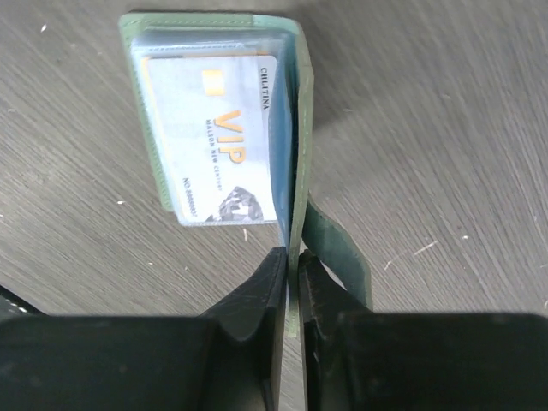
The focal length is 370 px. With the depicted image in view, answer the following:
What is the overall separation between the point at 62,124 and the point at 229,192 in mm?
96

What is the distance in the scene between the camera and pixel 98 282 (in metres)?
0.27

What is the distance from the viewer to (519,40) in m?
0.16

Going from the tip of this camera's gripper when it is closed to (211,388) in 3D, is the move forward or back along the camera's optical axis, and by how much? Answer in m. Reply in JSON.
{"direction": "back", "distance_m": 0.106}

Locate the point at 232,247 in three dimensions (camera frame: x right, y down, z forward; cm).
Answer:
(-2.6, 2.7, 23.9)

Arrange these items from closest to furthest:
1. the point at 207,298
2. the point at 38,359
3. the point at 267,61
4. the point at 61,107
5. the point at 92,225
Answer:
1. the point at 38,359
2. the point at 267,61
3. the point at 61,107
4. the point at 92,225
5. the point at 207,298

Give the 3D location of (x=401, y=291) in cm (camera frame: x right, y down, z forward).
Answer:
(8.9, 6.0, 25.3)

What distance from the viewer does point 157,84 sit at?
0.16 meters

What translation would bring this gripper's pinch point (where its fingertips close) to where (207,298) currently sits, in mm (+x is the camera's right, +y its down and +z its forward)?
(-54, 47, 119)

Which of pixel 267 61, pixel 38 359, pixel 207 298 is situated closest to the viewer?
pixel 38 359

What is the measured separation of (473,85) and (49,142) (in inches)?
8.68

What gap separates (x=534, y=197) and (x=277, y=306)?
7.43 inches

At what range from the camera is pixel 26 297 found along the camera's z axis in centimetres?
27.9

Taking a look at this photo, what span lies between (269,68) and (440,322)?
136mm

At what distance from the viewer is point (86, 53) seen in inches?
7.01

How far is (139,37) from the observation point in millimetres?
155

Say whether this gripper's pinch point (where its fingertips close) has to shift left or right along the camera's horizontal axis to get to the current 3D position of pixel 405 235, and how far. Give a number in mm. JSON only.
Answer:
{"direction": "right", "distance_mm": 75}

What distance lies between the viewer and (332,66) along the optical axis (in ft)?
0.57

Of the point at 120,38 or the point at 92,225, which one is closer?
the point at 120,38

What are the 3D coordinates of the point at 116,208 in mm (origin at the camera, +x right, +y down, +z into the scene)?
(-94, 2, 228)

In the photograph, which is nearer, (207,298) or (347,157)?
(347,157)

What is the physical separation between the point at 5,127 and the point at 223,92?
5.05 inches

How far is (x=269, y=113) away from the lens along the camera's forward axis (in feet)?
0.51

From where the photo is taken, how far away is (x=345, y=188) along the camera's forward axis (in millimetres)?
209

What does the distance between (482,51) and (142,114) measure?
6.56 inches

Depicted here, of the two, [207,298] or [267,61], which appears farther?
[207,298]

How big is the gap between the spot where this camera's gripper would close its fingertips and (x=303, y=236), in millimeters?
17
